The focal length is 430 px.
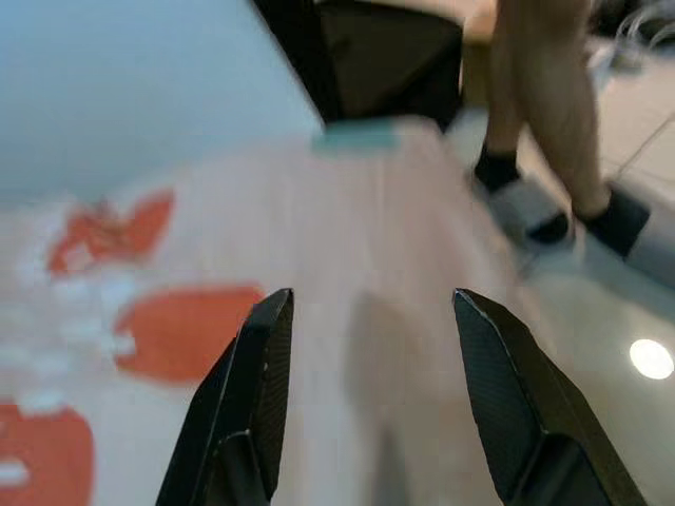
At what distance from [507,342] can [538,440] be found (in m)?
0.019

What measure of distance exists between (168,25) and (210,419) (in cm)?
29.8

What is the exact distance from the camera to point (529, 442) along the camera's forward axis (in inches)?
2.75

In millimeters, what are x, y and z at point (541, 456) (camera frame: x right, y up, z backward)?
(33, -34, -69)

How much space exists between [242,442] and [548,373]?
0.054 meters

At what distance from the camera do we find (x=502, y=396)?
79 millimetres

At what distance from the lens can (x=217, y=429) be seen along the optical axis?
0.068m

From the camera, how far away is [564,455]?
67 mm

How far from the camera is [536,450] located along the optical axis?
0.068 m

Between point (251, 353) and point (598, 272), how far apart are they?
0.808m

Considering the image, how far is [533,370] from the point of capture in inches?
2.99

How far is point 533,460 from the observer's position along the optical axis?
7.0 cm

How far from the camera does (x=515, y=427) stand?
0.246ft

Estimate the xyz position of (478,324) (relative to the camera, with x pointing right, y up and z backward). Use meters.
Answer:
(0.031, -0.017, -0.093)

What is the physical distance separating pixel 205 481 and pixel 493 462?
54mm

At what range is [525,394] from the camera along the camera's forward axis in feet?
0.236

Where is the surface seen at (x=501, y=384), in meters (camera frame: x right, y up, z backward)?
(0.031, -0.026, -0.080)
